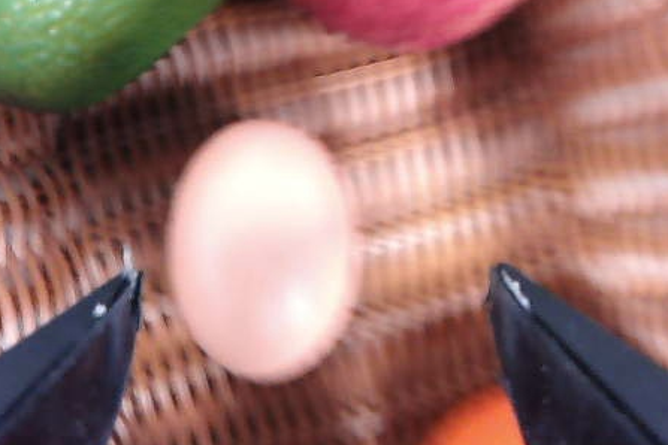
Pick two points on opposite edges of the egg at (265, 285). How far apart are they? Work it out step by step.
Real size: about 5.9 cm
Edges: (265, 120), (265, 383)
Size in the image = 383 - 120 = 263 px
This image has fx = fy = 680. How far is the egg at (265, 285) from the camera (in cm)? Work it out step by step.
Distance = focal length * real size / size in the image = 680 * 5.9 / 263 = 15.3 cm
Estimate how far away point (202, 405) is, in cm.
18.2
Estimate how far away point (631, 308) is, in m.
0.169
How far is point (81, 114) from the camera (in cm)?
18.4
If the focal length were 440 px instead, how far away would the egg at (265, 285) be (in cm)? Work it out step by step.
Distance = focal length * real size / size in the image = 440 * 5.9 / 263 = 9.9 cm
